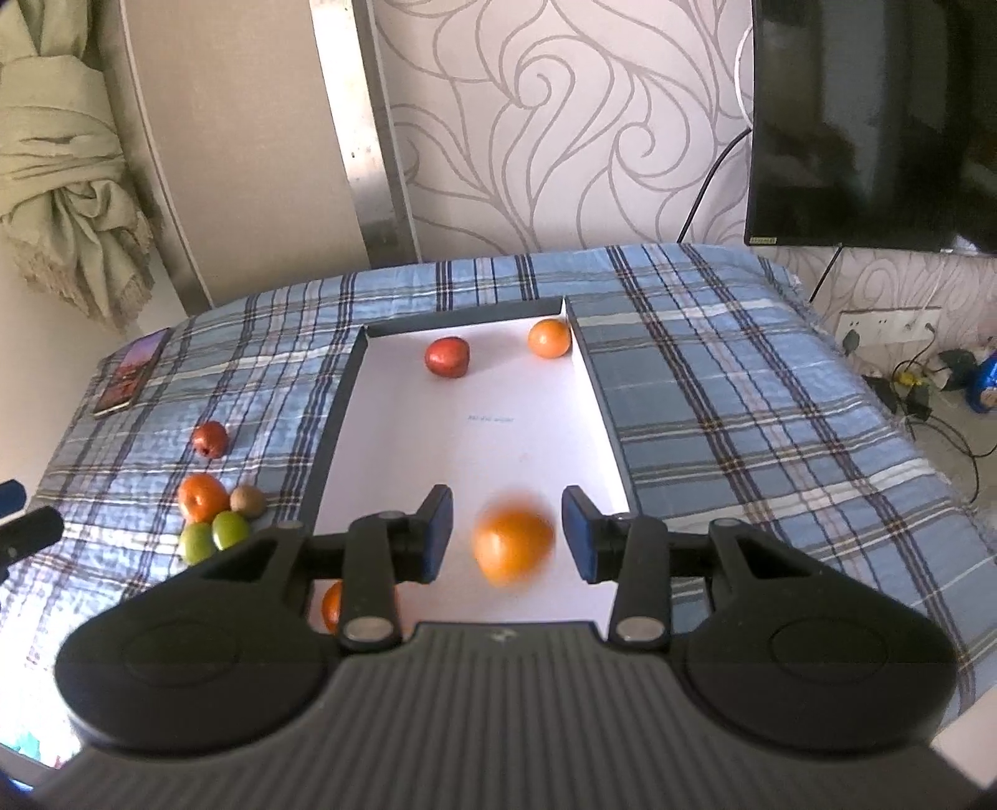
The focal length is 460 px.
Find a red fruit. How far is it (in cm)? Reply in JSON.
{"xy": [447, 356], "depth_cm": 34.9}
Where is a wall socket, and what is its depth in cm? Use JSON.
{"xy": [885, 324], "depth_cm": 70.6}
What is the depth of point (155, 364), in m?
0.46
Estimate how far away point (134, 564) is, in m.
0.25
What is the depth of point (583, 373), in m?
0.32
